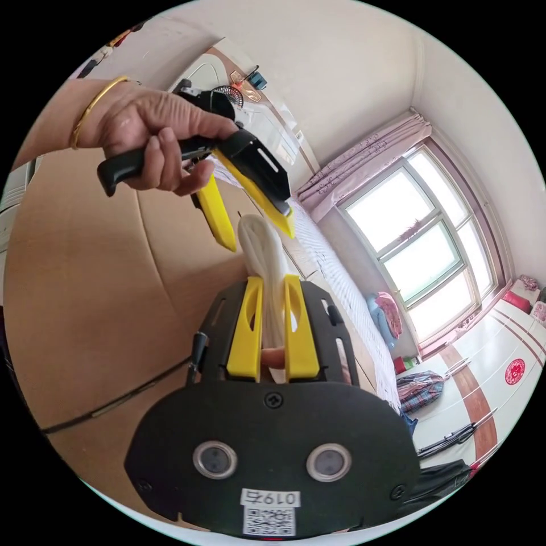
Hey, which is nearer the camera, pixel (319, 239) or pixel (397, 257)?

Pixel (319, 239).

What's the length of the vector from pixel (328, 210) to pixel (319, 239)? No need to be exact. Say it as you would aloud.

Ninety-seven centimetres.

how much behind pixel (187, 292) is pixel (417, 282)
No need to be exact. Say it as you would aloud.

Two hundred twenty-one centimetres.

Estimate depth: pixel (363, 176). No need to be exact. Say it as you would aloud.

Two hundred twenty-seven centimetres.

